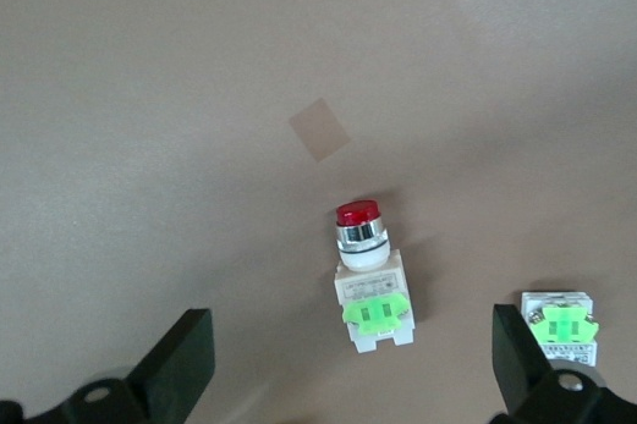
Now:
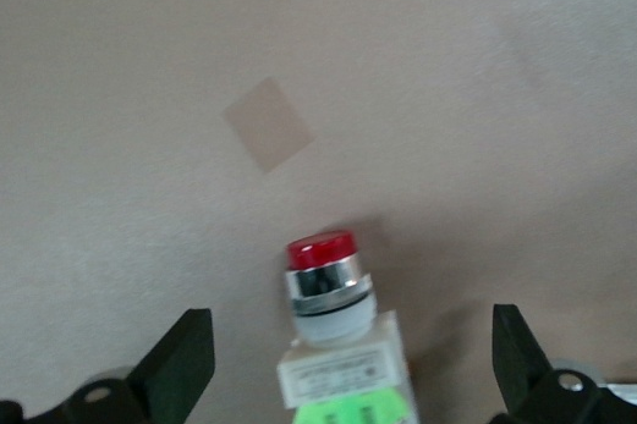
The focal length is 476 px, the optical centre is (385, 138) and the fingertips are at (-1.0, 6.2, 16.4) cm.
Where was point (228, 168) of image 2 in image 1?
[292, 157]
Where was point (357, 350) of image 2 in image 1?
[381, 273]
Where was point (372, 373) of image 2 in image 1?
[390, 285]
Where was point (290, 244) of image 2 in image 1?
[337, 209]
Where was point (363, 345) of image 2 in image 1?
[384, 270]
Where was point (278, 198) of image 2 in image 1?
[325, 178]
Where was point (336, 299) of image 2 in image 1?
[367, 245]
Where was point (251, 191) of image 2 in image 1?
[308, 172]
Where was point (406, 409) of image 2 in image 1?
[408, 305]
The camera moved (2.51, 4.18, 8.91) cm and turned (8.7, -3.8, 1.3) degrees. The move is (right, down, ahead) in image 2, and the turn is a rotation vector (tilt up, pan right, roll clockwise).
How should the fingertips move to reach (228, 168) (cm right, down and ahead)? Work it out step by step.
In image 1: (292, 157)
Lens distortion: small
Without the rotation = (292, 157) rotated by (-8.7, 3.8, -1.3) degrees = (324, 232)
Disparity in x = 324 − 228 = 96 px
Pixels from centre = 324 − 385 = -61 px
Depth = (focal length × move right − pixels from centre × move ahead) ÷ disparity = (476 × 2.51 − (-61) × 8.91) ÷ 96 = (1194.76 − (-543.51)) ÷ 96 = 1738.27 ÷ 96 = 18.1 cm
Right of the camera = (x − centre x) × depth ÷ focal length = (228 − 385) × 18.1 ÷ 476 = -6.0 cm
Down from the camera = (y − centre y) × depth ÷ focal length = (168 − 138) × 18.1 ÷ 476 = 1.1 cm
Offset = (right, down, depth) − fingertips = (-6.0, 1.1, 18.1) − (-1.0, 6.2, 16.4) = (-5.0, -5.1, 1.7) cm
If I closed now, would that point be between the fingertips? no
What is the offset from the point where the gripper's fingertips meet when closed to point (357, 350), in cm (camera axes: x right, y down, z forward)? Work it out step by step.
In image 1: (381, 273)
Lens distortion: small
Without the rotation = (381, 273) rotated by (-8.7, 3.8, -1.3) degrees = (417, 355)
Disparity in x = 417 − 357 = 60 px
Pixels from centre = 417 − 385 = 32 px
Depth = (focal length × move right − pixels from centre × move ahead) ÷ disparity = (476 × 2.51 − 32 × 8.91) ÷ 60 = (1194.76 − 285.12) ÷ 60 = 909.64 ÷ 60 = 15.2 cm
Right of the camera = (x − centre x) × depth ÷ focal length = (357 − 385) × 15.2 ÷ 476 = -0.9 cm
Down from the camera = (y − centre y) × depth ÷ focal length = (350 − 138) × 15.2 ÷ 476 = 6.8 cm
Offset = (right, down, depth) − fingertips = (-0.9, 6.8, 15.2) − (-1.0, 6.2, 16.4) = (0.1, 0.6, -1.2) cm
If I closed now, would that point be between the fingertips? yes
